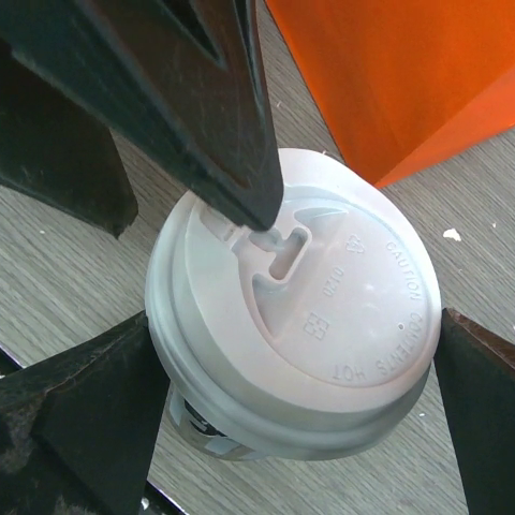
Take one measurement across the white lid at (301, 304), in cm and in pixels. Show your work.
Real span: about 8.1 cm
Edge pixels: (149, 330), (437, 281)
Span in the image = sqrt((437 - 149)^2 + (330 - 281)^2) = 292 px
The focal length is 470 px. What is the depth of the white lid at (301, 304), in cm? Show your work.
Depth = focal length * real span / span in the image = 470 * 8.1 / 292 = 13.0 cm
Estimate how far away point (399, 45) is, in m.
0.17
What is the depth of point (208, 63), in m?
0.09
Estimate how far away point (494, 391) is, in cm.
10.0
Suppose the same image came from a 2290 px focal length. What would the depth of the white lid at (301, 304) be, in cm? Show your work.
Depth = focal length * real span / span in the image = 2290 * 8.1 / 292 = 63.5 cm
